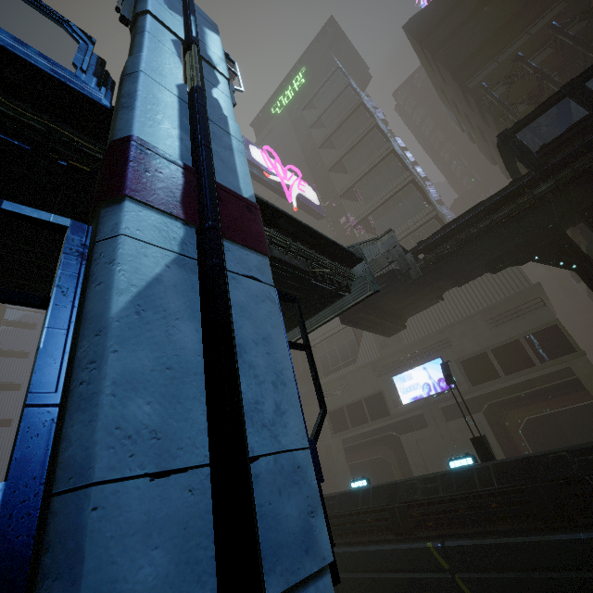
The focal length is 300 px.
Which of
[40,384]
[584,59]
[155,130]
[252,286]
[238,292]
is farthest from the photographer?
[584,59]

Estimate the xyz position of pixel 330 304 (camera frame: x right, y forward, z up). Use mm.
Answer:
(1185, 10391, -276)

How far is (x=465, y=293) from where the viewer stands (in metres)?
27.6

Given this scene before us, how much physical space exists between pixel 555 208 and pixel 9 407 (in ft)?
243

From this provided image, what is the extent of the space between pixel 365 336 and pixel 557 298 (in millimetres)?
44150

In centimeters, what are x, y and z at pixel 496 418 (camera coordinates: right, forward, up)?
(1600, 2377, -977)

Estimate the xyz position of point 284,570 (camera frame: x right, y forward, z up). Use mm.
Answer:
(-88, 2240, -2069)

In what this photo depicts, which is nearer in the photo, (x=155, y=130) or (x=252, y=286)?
(x=252, y=286)

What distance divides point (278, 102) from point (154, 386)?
70910 mm

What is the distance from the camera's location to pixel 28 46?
16.0 ft

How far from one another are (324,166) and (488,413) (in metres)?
38.6

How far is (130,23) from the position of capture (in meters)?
6.16

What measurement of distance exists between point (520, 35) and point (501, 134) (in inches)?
863

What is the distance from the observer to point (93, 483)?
68.4 inches

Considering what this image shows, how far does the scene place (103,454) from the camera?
6.02 feet

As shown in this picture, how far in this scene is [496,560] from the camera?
10602mm

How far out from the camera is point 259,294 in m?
3.73

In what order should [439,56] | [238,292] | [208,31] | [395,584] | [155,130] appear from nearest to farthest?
[238,292] < [155,130] < [208,31] < [395,584] < [439,56]

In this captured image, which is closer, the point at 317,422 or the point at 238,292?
the point at 238,292

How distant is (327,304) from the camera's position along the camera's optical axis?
1034 cm

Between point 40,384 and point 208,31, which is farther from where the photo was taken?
point 208,31

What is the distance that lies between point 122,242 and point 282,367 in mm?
2026

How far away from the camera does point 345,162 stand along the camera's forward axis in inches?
1727
